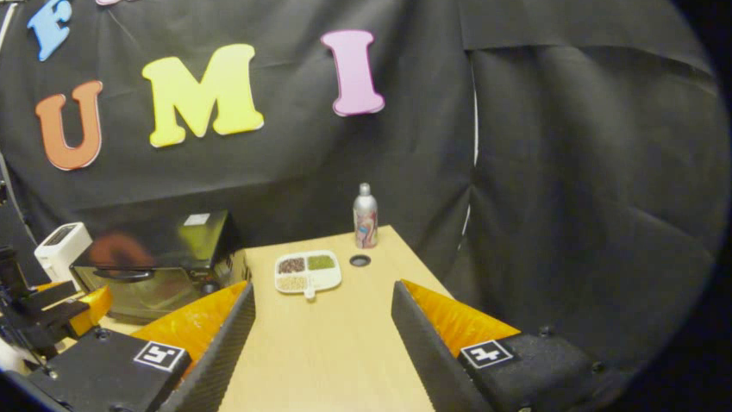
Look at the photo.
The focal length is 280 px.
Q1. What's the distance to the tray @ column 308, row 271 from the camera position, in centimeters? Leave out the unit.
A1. 61.3

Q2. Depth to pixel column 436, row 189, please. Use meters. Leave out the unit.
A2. 0.978

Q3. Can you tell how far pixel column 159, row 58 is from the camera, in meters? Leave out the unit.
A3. 0.523

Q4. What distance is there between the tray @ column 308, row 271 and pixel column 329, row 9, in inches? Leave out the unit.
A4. 34.2

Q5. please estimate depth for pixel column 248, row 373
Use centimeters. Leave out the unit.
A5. 34.7

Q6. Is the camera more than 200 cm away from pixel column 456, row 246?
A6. No

